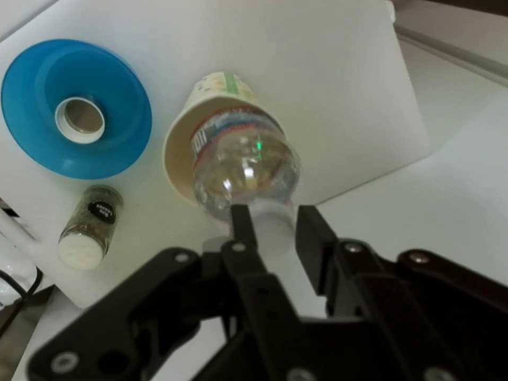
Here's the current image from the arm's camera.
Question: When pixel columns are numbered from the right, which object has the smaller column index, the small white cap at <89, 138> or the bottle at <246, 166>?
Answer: the bottle

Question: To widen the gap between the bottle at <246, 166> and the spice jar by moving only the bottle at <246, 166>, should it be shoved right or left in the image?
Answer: right

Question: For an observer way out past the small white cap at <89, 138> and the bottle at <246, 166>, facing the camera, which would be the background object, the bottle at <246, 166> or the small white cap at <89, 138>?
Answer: the bottle

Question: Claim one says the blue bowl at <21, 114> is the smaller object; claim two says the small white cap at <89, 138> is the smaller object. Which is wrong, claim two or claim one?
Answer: claim one

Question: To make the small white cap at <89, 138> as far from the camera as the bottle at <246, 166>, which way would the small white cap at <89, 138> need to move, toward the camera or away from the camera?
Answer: toward the camera

